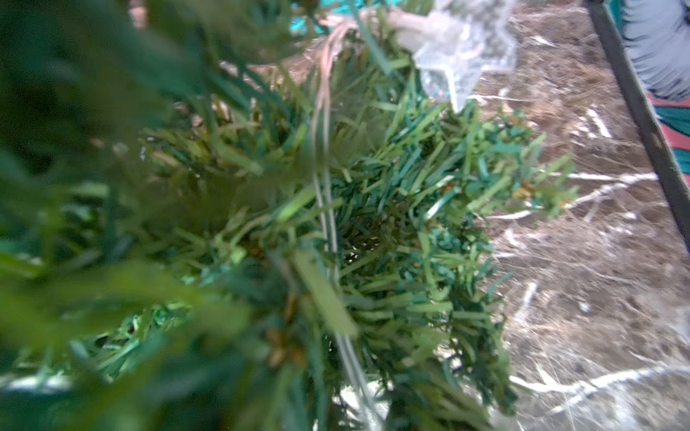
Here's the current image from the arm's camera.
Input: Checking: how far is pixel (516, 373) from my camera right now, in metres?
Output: 0.238 m
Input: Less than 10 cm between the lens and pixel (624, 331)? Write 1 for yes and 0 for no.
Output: 0
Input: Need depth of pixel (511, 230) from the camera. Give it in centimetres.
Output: 27.7 cm
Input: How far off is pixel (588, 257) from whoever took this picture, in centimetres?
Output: 25.5 cm
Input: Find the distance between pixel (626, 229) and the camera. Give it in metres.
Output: 0.255 m
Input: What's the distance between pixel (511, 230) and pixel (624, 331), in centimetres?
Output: 12.7 cm
